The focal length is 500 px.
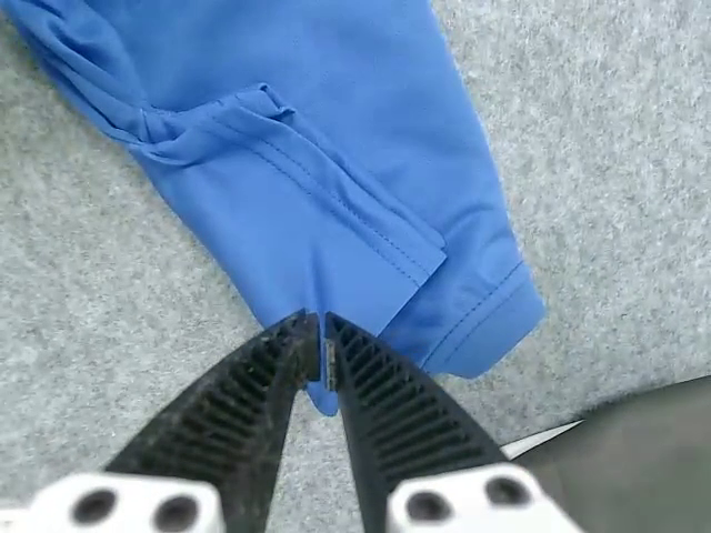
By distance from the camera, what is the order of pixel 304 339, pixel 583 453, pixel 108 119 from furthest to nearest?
pixel 583 453 → pixel 108 119 → pixel 304 339

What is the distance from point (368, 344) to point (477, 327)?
0.281 feet

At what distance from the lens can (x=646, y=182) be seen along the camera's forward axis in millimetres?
249

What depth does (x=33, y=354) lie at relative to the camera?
0.207 meters

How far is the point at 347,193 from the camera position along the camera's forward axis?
19.9 cm

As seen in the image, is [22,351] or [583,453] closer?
[22,351]

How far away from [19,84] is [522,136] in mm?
206

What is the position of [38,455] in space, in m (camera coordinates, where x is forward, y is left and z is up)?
(0.216, 0.133, -0.083)

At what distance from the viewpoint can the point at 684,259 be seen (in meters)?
0.264

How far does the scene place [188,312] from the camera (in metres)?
0.218

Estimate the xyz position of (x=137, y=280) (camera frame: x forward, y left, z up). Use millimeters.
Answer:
(210, 88, -8)

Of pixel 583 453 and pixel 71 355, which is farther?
pixel 583 453

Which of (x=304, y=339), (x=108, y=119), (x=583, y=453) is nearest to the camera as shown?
(x=304, y=339)

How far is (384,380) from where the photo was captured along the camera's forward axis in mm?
106

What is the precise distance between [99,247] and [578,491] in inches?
9.53

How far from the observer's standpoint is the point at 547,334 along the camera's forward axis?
25.7 cm

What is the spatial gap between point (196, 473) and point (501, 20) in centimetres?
21.3

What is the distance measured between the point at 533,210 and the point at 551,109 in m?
0.046

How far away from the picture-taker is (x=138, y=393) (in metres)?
0.222

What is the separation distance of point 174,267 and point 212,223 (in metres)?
0.033

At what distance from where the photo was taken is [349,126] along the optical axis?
0.677ft

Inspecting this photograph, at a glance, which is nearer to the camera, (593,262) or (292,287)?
(292,287)

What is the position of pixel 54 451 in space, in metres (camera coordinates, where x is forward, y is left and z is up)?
(0.218, 0.127, -0.082)
